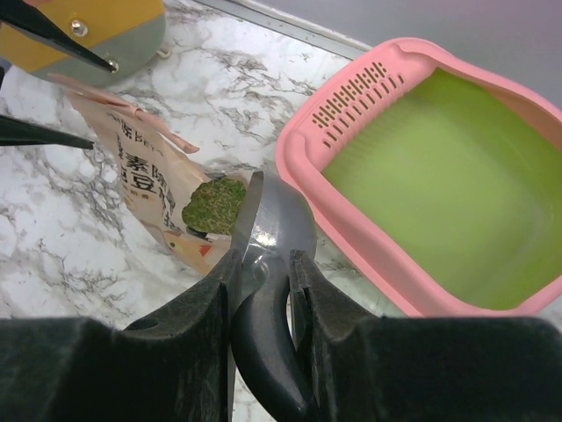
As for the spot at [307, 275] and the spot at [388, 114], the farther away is the spot at [388, 114].
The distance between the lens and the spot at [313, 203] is 0.427 meters.
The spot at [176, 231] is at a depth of 0.363 meters.
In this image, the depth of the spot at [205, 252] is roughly 0.387 meters.
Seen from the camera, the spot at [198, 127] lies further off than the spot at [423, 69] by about 0.113 meters.
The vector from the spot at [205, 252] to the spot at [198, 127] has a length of 0.254 meters.
